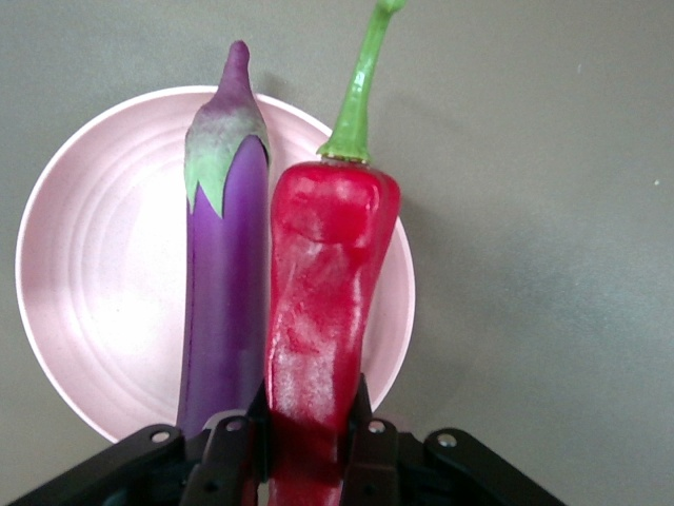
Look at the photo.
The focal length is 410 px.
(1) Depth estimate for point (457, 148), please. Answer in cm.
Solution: 21.0
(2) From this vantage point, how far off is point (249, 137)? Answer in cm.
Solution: 16.9
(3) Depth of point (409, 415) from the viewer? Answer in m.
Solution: 0.239
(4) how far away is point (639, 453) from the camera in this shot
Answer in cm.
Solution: 23.8
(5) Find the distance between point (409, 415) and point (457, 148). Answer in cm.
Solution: 15.3
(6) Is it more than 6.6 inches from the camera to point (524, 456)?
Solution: yes
